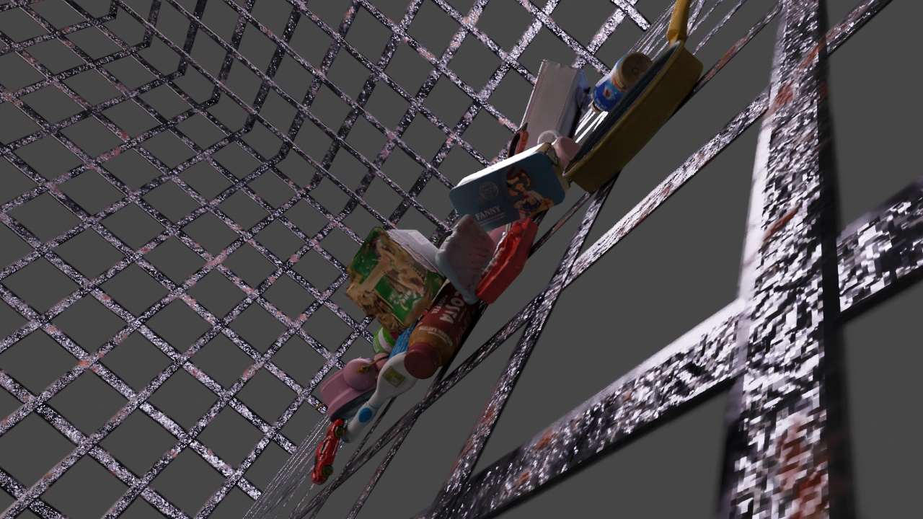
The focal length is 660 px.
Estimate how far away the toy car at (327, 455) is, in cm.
103.5
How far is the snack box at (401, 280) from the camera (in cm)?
89.3
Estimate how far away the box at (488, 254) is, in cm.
89.6
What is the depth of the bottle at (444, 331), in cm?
82.9
